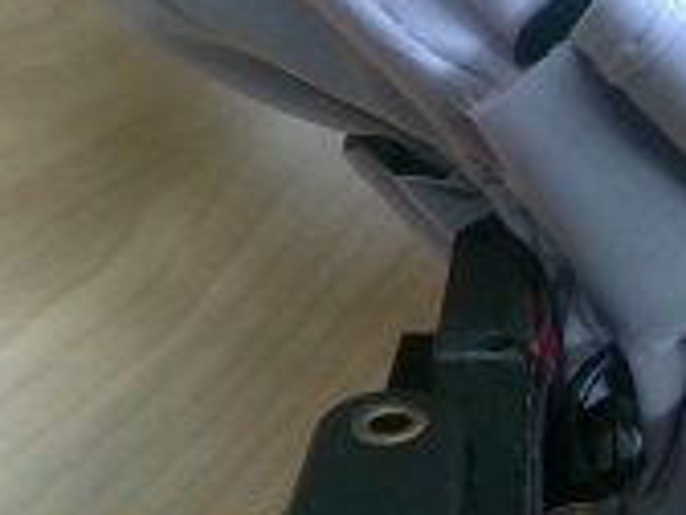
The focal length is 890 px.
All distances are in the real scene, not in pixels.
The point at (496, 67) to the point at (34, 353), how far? 0.125 m.
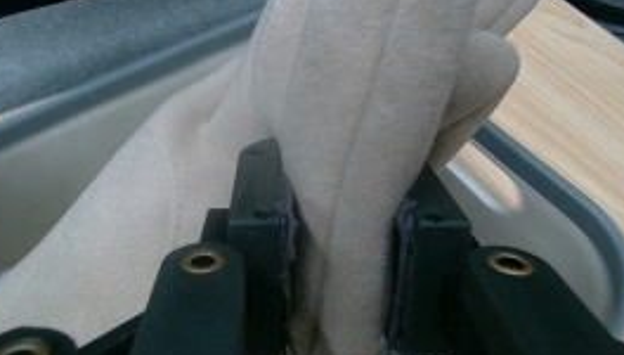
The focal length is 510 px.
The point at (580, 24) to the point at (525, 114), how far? 0.111 m.
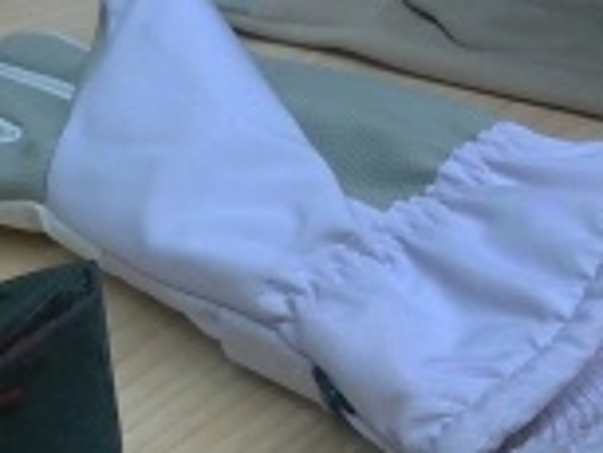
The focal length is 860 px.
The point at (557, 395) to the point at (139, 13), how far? 0.146 m.
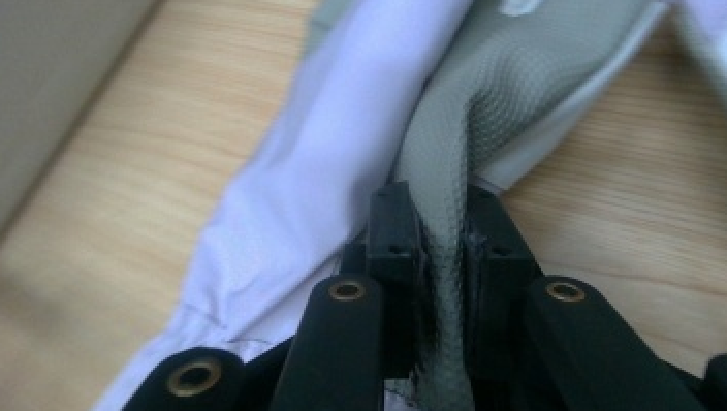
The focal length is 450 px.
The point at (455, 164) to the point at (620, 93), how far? 0.087 m.
